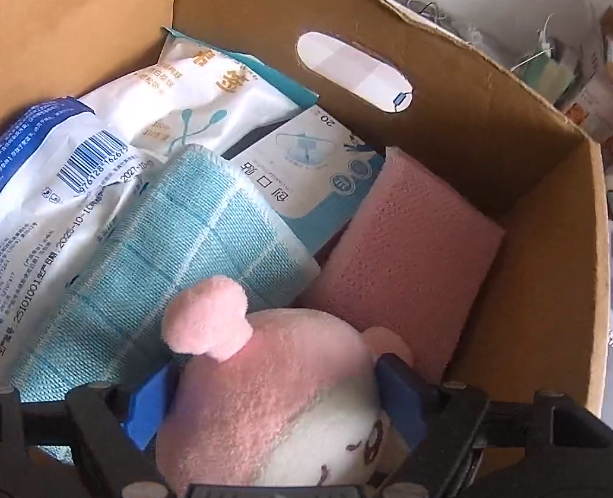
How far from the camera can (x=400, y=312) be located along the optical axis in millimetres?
220

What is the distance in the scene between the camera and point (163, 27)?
260mm

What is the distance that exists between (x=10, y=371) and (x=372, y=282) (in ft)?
0.569

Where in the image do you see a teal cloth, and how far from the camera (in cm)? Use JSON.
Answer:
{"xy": [174, 266], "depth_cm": 17.7}

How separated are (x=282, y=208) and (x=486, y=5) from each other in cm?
175.8

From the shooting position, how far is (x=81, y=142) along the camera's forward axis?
0.609 feet

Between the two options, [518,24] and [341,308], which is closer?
[341,308]

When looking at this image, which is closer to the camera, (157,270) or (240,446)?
(240,446)

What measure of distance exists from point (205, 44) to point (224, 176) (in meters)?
0.134

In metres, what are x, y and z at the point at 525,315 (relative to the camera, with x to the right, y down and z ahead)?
(0.107, 0.031, 0.195)

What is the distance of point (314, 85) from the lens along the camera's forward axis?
276mm

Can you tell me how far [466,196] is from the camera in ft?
0.915

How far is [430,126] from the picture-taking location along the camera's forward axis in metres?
0.260

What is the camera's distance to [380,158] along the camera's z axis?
27.9 centimetres

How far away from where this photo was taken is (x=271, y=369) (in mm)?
125

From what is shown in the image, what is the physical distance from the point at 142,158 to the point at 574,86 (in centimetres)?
161.1

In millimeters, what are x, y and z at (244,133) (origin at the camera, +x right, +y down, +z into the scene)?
(-36, -68, 254)

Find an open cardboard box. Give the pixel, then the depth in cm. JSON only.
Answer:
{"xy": [447, 61], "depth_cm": 22.6}

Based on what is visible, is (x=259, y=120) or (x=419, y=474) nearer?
(x=419, y=474)
